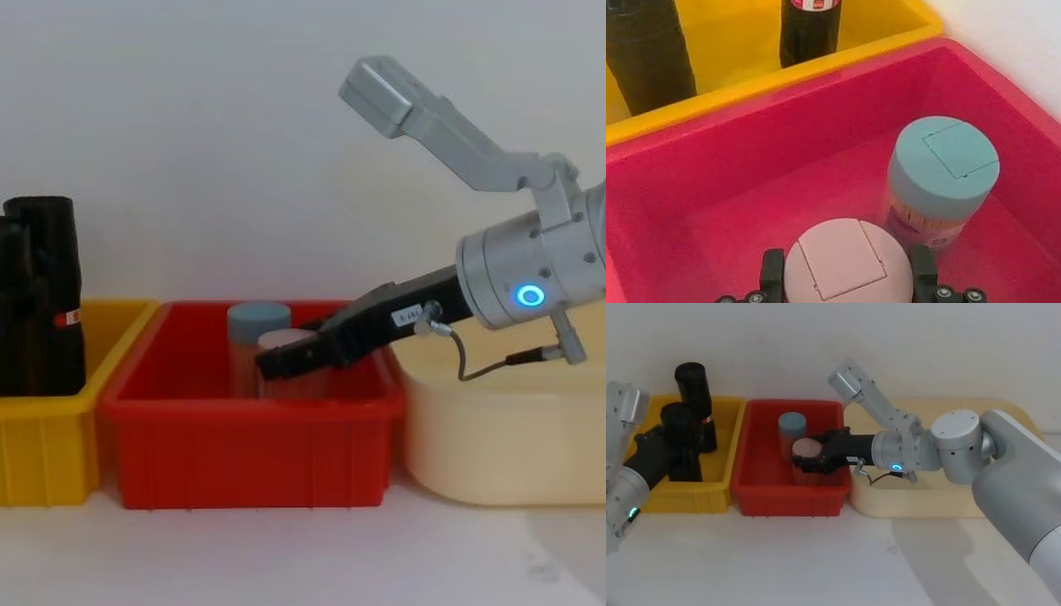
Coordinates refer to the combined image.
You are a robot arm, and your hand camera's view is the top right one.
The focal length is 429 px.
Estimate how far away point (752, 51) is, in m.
0.36
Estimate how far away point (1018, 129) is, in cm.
24.6
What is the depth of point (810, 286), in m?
0.15
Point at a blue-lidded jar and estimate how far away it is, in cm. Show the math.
Location: (942, 162)
Edges: (888, 168), (984, 200)
Apparent size = sqrt((984 - 888)^2 + (200 - 168)^2) = 101 px
Actual size ≈ 4.4 cm
Depth = focal length * actual size / apparent size = 429 * 4.4 / 101 = 18.7 cm
